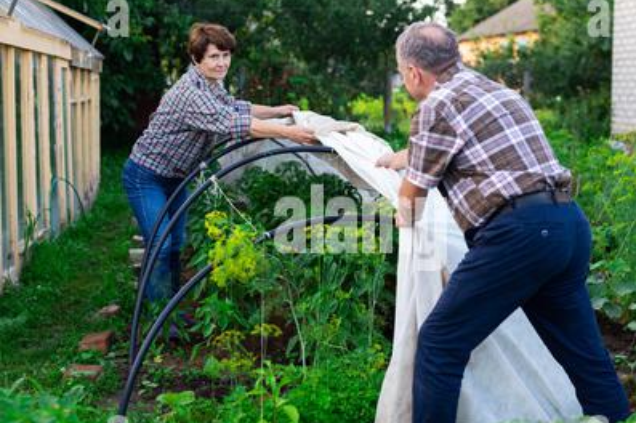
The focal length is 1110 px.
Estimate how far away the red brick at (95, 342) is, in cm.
596.7
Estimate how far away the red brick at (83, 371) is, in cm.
535.2
